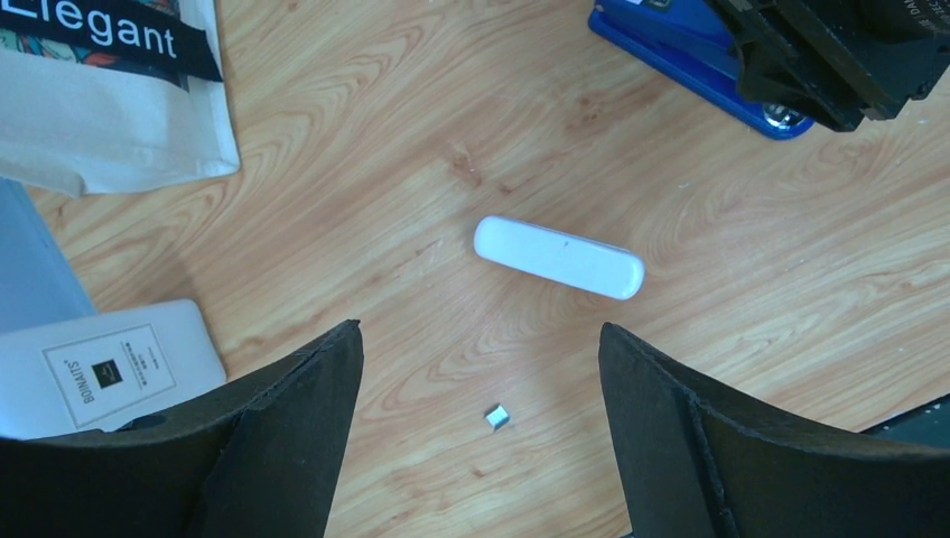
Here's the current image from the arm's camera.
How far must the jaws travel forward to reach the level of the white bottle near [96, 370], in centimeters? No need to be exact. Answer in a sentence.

The remaining forward travel before the fingers are even with the white bottle near [96, 370] is 5 cm.

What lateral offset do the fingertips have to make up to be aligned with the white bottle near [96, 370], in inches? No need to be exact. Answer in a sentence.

The horizontal offset in the image from the tool tip to the white bottle near [96, 370] is 9 in left.

